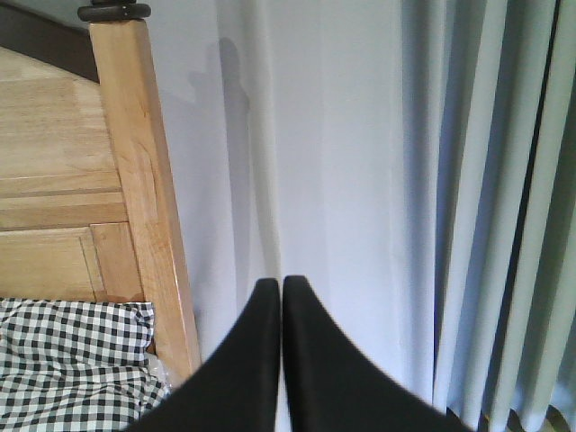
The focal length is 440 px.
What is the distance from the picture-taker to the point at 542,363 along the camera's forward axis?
100.8 cm

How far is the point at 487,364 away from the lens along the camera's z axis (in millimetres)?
1006

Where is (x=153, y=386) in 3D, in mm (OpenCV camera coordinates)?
(-194, 296, 695)

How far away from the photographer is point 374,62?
71.2cm

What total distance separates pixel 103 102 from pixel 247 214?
1.032ft

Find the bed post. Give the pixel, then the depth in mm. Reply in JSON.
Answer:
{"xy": [143, 197], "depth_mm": 664}

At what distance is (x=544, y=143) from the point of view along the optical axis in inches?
31.75

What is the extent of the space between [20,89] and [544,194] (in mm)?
894

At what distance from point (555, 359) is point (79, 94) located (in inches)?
43.19

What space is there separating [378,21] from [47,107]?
505 millimetres

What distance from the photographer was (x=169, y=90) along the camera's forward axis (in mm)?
752

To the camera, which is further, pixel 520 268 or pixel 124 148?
pixel 520 268

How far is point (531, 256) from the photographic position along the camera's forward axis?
886mm

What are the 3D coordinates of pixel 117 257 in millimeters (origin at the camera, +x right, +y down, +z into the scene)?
(-258, 100, 716)

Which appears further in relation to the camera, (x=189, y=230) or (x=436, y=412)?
(x=189, y=230)

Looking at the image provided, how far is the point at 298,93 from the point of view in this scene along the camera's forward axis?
0.716m

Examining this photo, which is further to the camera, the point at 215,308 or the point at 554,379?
the point at 554,379

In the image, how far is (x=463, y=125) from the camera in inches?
32.05
